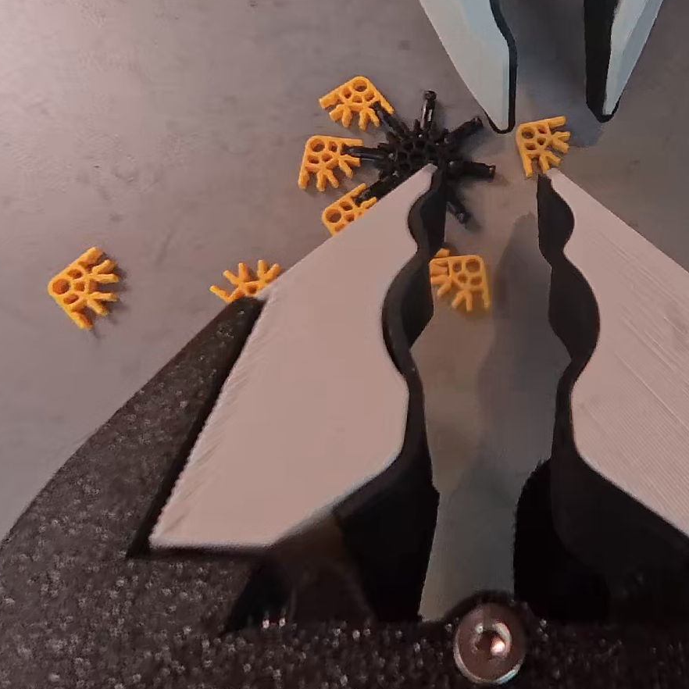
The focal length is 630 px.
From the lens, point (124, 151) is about 17.9 centimeters away.
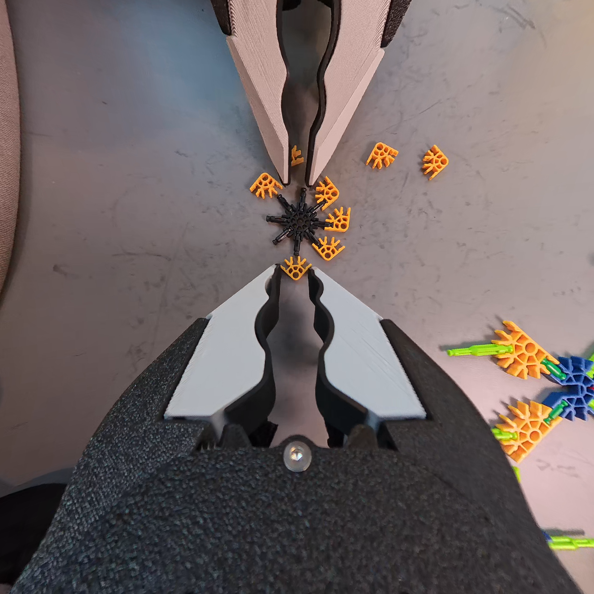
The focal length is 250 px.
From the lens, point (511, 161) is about 15.4 centimeters away.
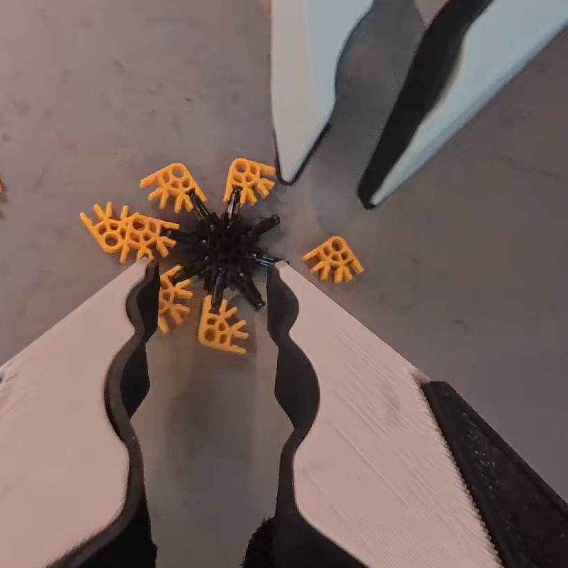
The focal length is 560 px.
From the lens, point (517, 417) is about 19.1 centimeters away.
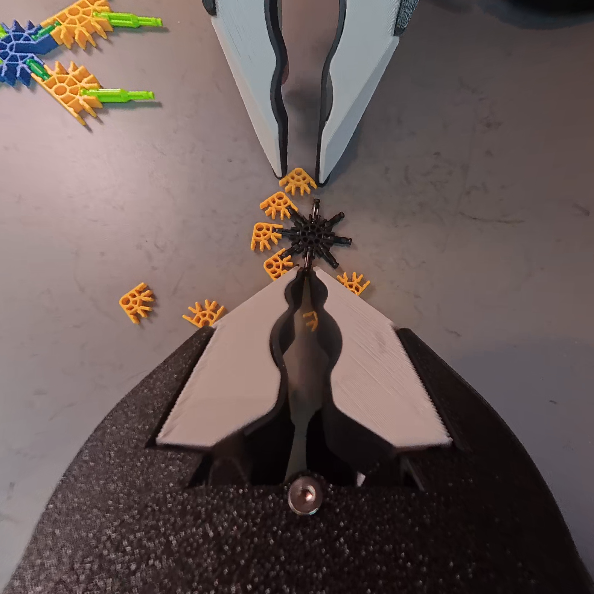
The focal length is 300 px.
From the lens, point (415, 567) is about 4.2 centimeters away.
